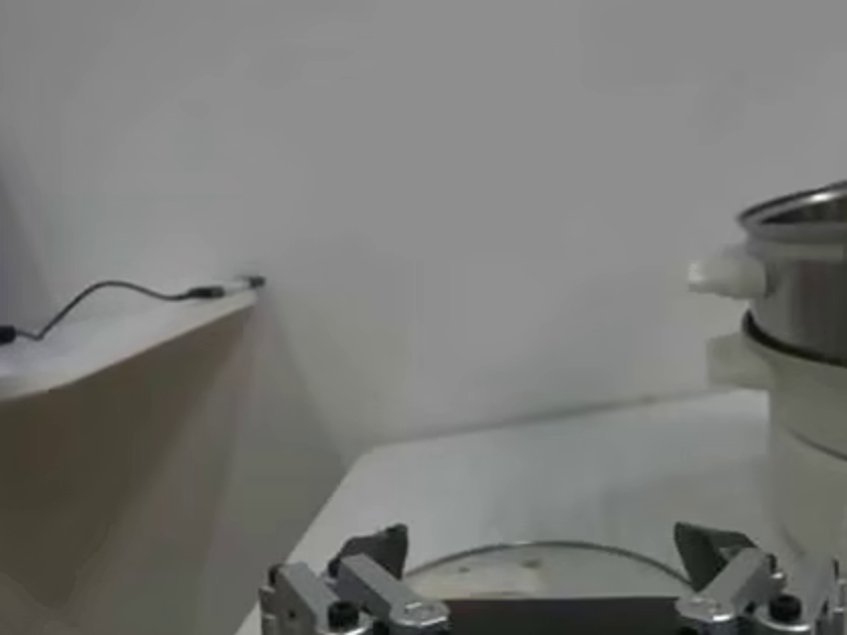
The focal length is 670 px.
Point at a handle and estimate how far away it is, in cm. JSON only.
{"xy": [730, 276], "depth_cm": 40.3}
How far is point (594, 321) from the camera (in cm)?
74.7
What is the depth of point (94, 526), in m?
0.877
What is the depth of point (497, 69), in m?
0.683
